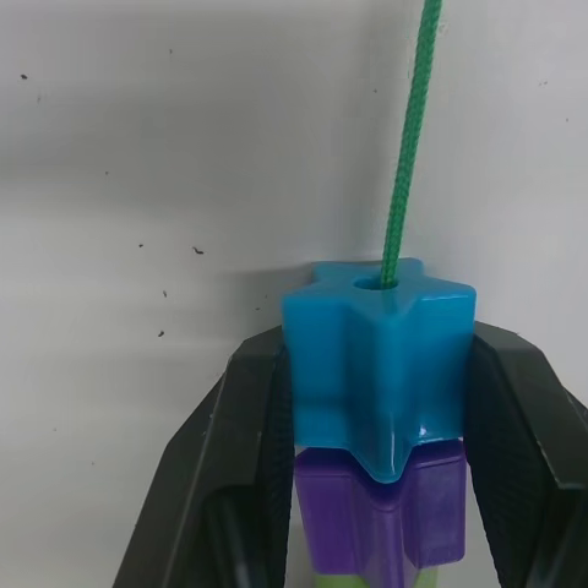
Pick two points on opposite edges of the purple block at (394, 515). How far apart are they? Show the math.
Physical size ≈ 3.2 cm
Endpoints: (303, 522), (464, 511)
Size in pixels = √((464 - 303)² + (522 - 511)²) = 161 px
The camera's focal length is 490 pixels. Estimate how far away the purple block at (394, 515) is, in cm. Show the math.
Distance = focal length · physical size / size in pixels = 490 · 3.2 / 161 = 9.7 cm
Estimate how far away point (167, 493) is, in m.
0.06
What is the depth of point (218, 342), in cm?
11.0
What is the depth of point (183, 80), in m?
0.09
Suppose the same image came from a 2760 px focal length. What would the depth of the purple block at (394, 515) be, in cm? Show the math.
Distance = focal length · physical size / size in pixels = 2760 · 3.2 / 161 = 54.9 cm
